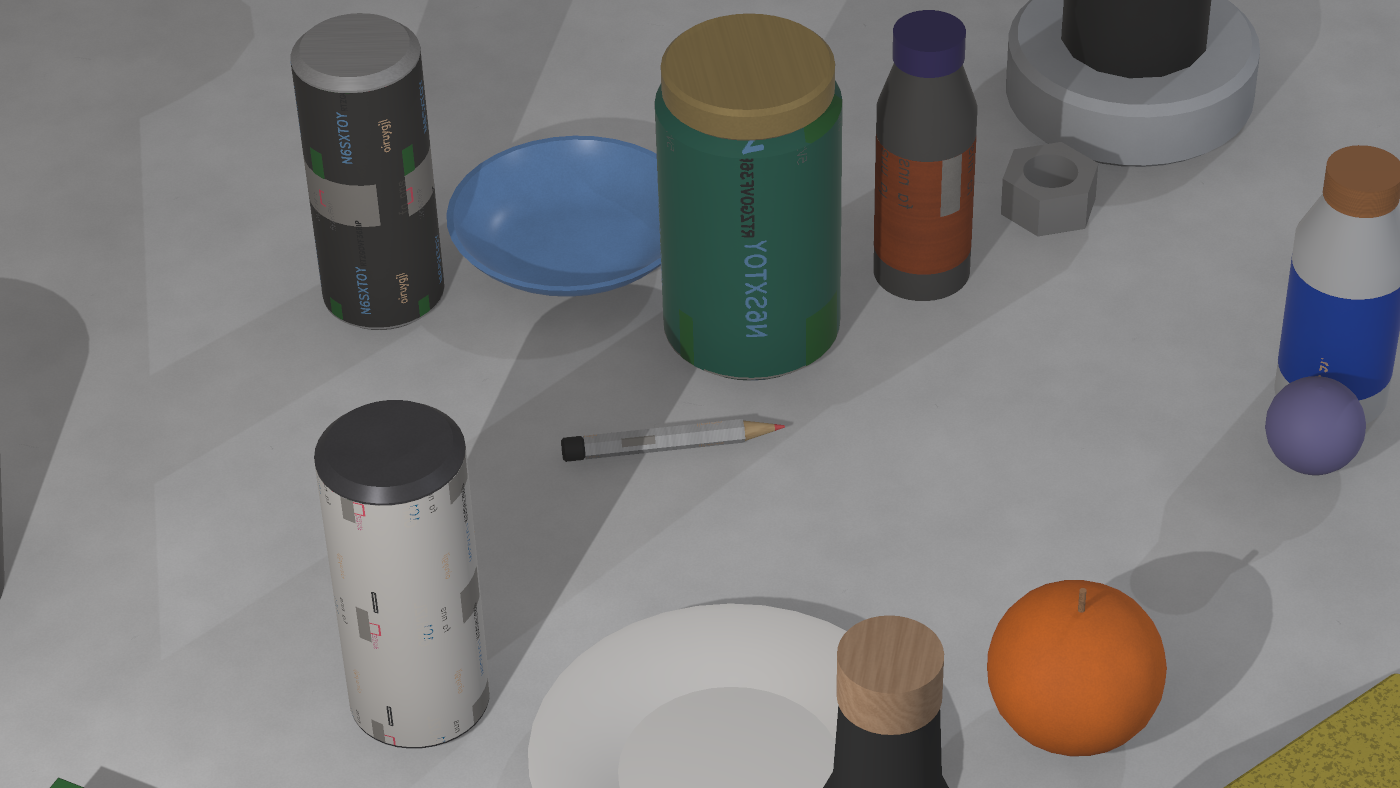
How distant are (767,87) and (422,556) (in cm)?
25.5

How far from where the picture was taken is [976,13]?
1.493 metres

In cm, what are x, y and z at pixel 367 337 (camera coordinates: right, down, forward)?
(-14.3, -2.4, 132.3)

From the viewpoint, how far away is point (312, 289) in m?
1.348

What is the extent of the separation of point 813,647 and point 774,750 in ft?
0.155

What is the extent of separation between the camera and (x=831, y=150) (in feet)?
4.043

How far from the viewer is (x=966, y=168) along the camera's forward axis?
129.4cm

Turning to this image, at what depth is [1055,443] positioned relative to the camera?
126.3 centimetres

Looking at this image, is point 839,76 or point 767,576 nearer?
point 767,576

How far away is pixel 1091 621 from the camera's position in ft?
3.625

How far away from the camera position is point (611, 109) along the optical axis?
1.442m

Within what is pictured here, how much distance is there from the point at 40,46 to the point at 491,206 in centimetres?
26.9

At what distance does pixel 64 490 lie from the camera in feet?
4.120

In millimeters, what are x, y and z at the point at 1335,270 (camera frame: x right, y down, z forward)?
(251, -49, 1214)

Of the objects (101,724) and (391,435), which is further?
(101,724)

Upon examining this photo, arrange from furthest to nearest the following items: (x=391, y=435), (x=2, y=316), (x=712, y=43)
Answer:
1. (x=2, y=316)
2. (x=712, y=43)
3. (x=391, y=435)

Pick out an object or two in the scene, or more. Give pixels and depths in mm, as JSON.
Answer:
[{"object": "pencil", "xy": [663, 439], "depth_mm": 1259}, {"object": "nut", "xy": [1049, 189], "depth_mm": 1356}]

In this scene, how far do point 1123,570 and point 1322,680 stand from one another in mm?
91
